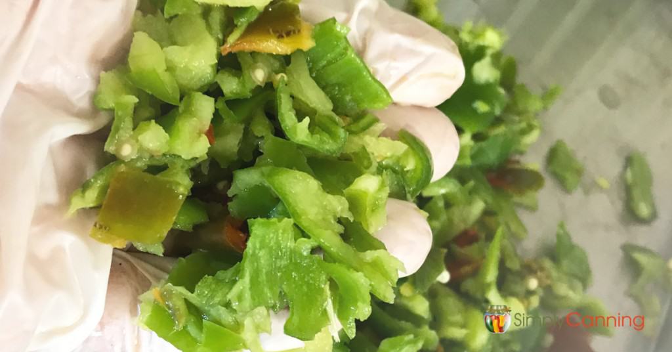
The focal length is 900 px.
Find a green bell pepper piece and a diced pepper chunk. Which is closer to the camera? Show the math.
Green bell pepper piece: at (343, 72), depth ≈ 20.4 cm
Diced pepper chunk: at (138, 209), depth ≈ 17.5 cm
Compare the depths: 17.5 < 20.4
Answer: diced pepper chunk
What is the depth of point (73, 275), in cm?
17.2
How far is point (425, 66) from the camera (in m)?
0.228
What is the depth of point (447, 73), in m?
0.236
